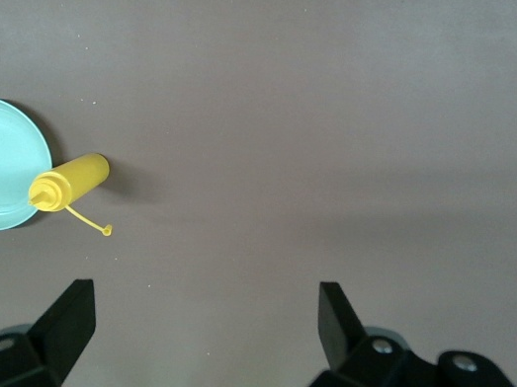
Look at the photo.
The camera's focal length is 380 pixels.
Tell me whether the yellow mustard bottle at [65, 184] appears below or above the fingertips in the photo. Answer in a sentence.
In the photo, the yellow mustard bottle at [65, 184] is above the fingertips.
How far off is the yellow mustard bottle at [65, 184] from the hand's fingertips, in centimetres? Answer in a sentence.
The yellow mustard bottle at [65, 184] lies roughly 32.6 cm from the fingertips.
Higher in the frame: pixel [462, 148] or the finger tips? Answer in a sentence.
In the frame, pixel [462, 148] appears higher than the finger tips.
